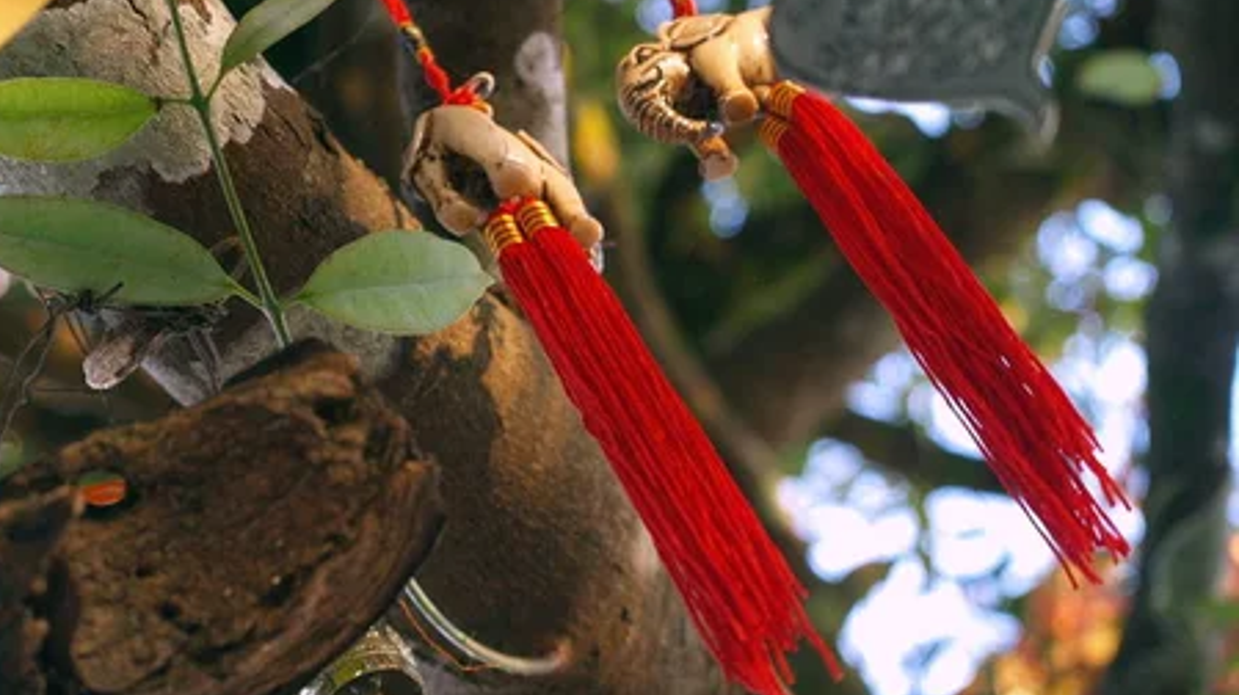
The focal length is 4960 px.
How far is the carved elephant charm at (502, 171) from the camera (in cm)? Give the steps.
Endpoints: (402, 175), (582, 198)
Real size ≈ 3.4 cm
Apparent size = √((582 − 402)² + (198 − 175)²) = 181 px
Depth = focal length × real size ÷ apparent size = 4960 × 3.4 ÷ 181 = 93.2 cm
